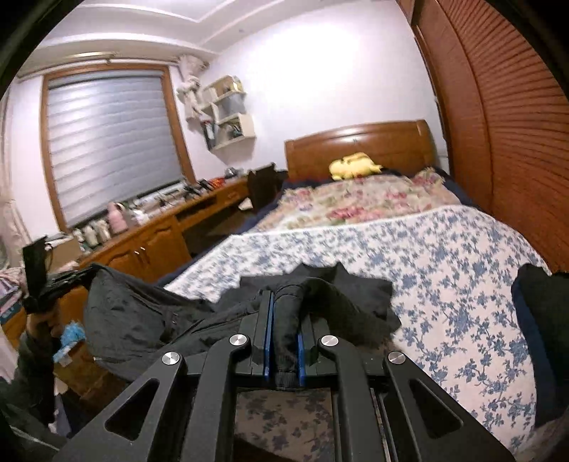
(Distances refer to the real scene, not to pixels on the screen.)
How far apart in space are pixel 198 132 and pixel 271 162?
3.154ft

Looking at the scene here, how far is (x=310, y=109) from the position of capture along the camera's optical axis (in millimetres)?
1873

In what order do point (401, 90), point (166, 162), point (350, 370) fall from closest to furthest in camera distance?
point (350, 370), point (401, 90), point (166, 162)

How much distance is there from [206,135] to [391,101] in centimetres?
196.7

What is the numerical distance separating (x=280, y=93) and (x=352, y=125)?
0.815m

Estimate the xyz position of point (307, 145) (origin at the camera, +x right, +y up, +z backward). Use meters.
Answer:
(0.224, 0.955, -1.994)

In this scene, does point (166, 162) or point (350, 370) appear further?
point (166, 162)

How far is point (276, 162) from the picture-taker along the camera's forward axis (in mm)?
2206

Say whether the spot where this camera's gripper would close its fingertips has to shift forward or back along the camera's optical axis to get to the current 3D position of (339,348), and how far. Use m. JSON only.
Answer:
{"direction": "back", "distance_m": 0.057}

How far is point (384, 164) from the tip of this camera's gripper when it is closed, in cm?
201.0

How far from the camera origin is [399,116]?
159.1cm

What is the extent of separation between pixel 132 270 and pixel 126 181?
976mm

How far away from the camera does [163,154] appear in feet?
6.503

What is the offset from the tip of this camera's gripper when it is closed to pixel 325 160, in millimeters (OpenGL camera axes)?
(393, 818, -1819)

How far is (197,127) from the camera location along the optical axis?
85.27 inches

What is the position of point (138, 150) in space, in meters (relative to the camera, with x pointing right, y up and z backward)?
(-1.461, 0.925, -1.702)

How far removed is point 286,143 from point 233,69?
3.878ft

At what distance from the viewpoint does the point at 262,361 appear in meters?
0.069

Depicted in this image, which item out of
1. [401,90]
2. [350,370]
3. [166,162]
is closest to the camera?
[350,370]

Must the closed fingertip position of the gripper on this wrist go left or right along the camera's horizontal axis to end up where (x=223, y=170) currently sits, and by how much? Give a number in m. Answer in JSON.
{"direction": "left", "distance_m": 0.712}

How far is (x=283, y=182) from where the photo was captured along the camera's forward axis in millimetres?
1959

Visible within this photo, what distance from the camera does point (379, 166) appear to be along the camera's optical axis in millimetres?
1756

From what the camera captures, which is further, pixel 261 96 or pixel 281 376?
pixel 261 96

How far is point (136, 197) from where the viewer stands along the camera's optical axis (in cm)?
172.4

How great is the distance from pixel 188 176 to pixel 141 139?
28.66 inches

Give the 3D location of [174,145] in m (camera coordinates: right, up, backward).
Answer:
(-1.248, 1.108, -2.102)

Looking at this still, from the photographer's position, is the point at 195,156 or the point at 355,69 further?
the point at 195,156
